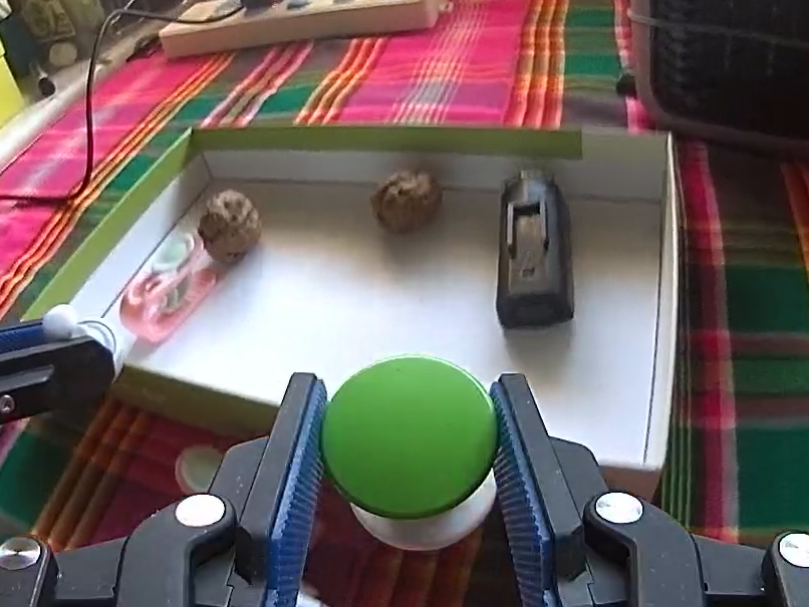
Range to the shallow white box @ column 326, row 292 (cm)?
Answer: 24.9cm from the camera.
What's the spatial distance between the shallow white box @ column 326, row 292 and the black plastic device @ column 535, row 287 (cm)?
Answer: It comes to 8.8cm.
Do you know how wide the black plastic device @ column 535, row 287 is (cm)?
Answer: It's about 2.5cm across.
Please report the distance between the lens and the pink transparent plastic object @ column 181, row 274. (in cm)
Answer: About 24.8cm from the camera.
